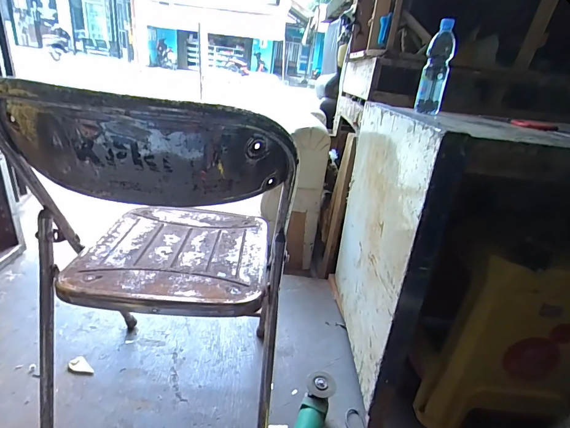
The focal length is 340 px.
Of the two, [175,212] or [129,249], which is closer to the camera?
[129,249]

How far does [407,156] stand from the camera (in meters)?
0.700

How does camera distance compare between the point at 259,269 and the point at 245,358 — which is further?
the point at 245,358

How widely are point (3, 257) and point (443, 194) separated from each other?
1437 mm

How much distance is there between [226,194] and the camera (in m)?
0.470

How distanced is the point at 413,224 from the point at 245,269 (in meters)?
0.337

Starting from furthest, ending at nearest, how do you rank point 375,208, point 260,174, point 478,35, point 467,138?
1. point 478,35
2. point 375,208
3. point 467,138
4. point 260,174

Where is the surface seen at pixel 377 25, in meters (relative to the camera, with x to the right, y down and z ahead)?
(0.319, -0.650, 1.183)

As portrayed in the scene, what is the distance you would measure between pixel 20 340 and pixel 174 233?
1.941ft

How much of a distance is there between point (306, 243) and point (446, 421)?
35.52 inches

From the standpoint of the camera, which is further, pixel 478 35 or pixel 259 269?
pixel 478 35

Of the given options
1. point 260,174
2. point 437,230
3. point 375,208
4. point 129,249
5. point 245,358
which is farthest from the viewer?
point 245,358

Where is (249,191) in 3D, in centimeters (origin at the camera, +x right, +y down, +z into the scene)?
(-5.1, -3.2, 48.9)

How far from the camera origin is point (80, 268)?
0.629 meters

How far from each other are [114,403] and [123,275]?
1.386 ft

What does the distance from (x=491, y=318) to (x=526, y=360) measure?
119 mm

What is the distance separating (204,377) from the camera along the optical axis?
92.7 centimetres

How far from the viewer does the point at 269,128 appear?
1.341 ft

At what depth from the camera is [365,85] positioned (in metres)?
1.268

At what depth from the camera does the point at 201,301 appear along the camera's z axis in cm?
58.3

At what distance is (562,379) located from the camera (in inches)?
30.62

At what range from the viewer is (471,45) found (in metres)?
1.189

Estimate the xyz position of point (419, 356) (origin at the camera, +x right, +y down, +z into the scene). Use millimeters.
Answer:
(350, 371, 889)
